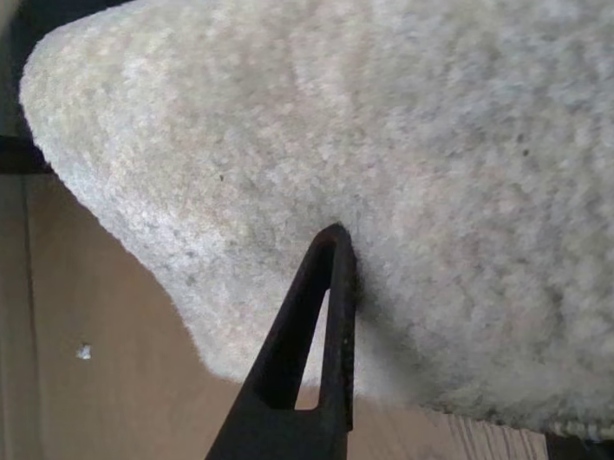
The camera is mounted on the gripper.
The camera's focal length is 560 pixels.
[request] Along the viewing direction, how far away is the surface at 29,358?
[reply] About 69.9 cm
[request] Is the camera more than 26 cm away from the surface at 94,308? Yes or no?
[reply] Yes
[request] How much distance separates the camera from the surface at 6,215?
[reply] About 73.7 cm
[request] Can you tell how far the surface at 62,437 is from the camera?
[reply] About 63.1 cm
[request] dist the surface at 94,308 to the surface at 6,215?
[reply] About 21.7 cm
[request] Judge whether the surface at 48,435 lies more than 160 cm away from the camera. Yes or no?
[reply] No
